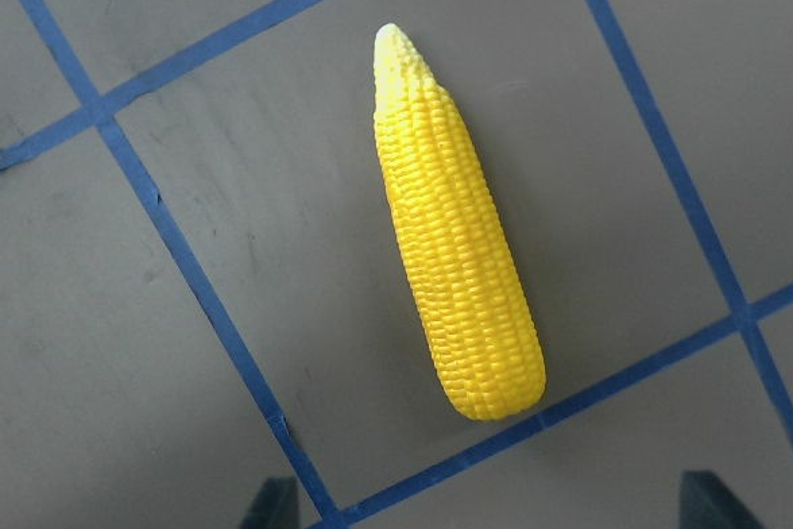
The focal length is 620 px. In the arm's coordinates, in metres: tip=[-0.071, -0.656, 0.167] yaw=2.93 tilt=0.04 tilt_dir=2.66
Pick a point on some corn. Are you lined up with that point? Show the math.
Corn: at (472, 304)
Going straight down, the gripper lands at: (453, 363)
Error right in the image ≈ 0.008 m
Error up in the image ≈ 0.027 m
Image right, in the arm's axes = (cos(yaw), sin(yaw)) = (cos(2.93), sin(2.93)) = (-0.978, 0.210)
Image up, in the arm's axes = (-sin(yaw), cos(yaw)) = (-0.210, -0.978)
Move = error right × image right + error up × image up = 0.008 × (-0.978, 0.210) + 0.027 × (-0.210, -0.978) = (-0.013, -0.025) m
Goal = tip + move = (-0.071, -0.656) + (-0.013, -0.025) = (-0.084, -0.681) m
Length of the move = √((-0.013)² + (-0.025)²) = 0.028 m
Lined up (within 0.02 m)? 0.028 ≥ 0.02, so no
